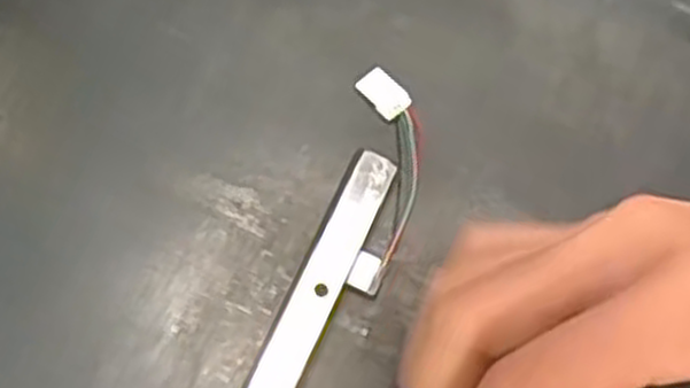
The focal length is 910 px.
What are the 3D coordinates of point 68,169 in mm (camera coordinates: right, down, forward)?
(-95, -8, 310)

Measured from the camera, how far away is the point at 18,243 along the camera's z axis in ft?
0.989

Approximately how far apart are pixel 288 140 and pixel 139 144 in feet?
0.170

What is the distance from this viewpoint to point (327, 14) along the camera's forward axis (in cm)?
32.6

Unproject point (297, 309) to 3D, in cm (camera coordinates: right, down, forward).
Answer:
(-1.5, 3.6, 28.6)

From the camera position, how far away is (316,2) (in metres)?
0.327

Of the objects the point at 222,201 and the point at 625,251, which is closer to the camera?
the point at 625,251

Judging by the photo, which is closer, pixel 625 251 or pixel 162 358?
pixel 625 251

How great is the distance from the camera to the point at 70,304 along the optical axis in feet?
0.971

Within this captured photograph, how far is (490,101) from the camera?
32.1 cm

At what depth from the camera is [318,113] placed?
12.55 inches

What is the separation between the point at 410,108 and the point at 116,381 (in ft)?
0.441

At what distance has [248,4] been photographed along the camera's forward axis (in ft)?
1.066

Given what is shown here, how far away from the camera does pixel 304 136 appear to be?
317 millimetres

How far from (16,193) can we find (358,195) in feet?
0.383

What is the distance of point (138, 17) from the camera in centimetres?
32.3

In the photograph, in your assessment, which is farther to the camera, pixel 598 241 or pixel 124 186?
pixel 124 186

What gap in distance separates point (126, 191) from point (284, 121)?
0.195 feet

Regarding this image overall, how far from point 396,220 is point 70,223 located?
110 mm

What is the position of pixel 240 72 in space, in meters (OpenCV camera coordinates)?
(-0.037, -0.043, 0.321)

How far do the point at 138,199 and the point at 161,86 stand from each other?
4.1 centimetres
